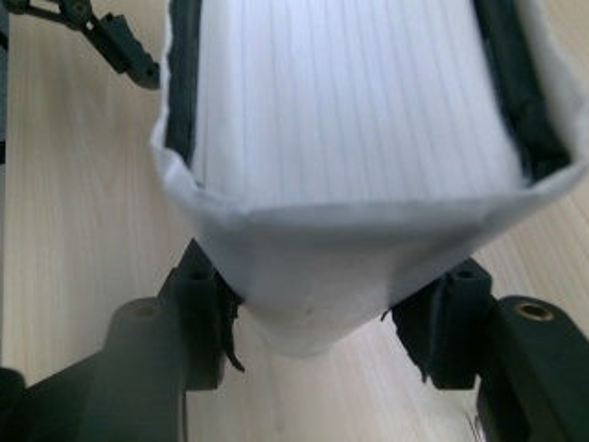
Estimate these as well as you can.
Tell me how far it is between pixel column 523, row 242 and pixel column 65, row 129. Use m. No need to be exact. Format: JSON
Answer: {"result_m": 0.32}
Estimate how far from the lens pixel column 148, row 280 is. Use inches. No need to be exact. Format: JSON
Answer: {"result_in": 10}
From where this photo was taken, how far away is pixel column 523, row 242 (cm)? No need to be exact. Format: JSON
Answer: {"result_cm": 26}
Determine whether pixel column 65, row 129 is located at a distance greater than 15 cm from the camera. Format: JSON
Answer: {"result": true}
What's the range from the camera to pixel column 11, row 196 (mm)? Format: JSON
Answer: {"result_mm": 264}
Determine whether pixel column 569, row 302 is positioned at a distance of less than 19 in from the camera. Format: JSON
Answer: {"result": true}
